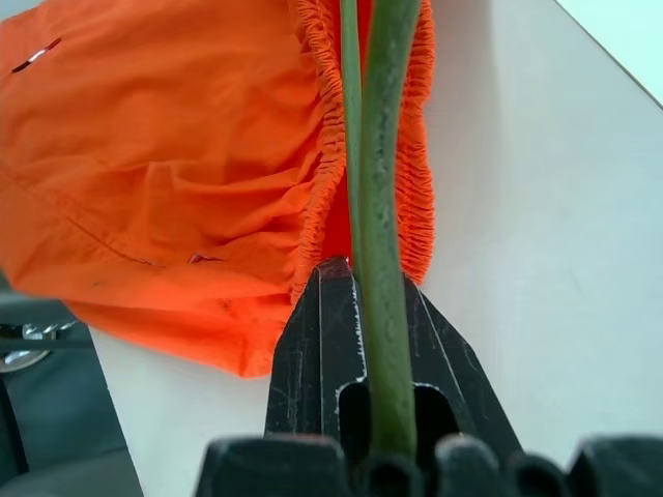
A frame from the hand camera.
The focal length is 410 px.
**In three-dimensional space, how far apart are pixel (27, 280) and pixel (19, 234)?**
2.7 centimetres

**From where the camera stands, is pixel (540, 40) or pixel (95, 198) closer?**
pixel (95, 198)

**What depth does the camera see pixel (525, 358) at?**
21.6 centimetres

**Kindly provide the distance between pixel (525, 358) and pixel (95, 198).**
24.5 centimetres

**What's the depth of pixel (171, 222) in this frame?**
21.0 centimetres

